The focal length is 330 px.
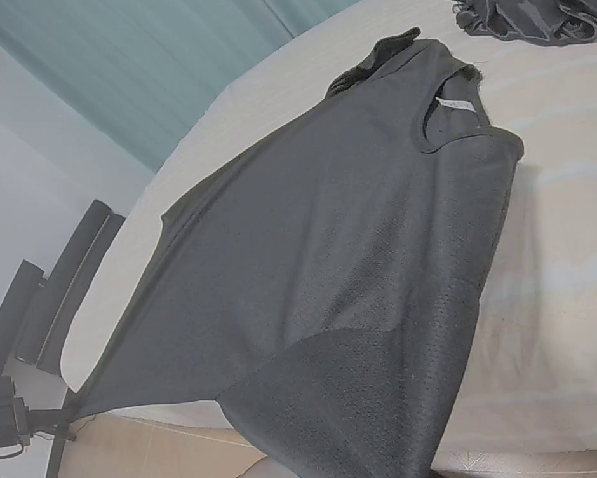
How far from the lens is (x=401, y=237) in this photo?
0.685 feet

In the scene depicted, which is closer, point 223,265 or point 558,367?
point 558,367

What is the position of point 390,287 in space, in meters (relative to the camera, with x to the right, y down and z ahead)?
(0.053, 0.027, 0.187)

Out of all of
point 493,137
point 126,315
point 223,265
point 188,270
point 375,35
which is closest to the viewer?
point 493,137

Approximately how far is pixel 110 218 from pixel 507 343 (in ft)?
9.05

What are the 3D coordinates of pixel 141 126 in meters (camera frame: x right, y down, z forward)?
(-1.178, -0.856, 2.480)

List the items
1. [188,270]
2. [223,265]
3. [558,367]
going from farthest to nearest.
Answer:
1. [188,270]
2. [223,265]
3. [558,367]

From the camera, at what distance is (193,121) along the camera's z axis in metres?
2.38

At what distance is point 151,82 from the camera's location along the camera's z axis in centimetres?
217.7

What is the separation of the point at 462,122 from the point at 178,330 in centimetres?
34.7

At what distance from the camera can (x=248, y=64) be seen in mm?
1958

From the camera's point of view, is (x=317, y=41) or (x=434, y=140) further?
(x=317, y=41)

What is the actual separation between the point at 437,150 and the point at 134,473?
4.920 ft

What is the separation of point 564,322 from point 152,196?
1144mm

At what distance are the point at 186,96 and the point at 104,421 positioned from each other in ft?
6.55

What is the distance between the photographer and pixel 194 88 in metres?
2.17

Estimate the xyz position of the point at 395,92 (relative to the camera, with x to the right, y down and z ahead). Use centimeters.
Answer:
(10.2, -17.1, 36.6)

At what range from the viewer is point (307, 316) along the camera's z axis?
0.748 ft

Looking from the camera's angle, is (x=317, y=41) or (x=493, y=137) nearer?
(x=493, y=137)

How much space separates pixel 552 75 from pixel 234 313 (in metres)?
0.37

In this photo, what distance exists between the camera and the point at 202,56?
1978 mm

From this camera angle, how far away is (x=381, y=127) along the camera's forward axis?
331 mm

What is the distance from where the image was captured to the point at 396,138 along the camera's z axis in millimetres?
296
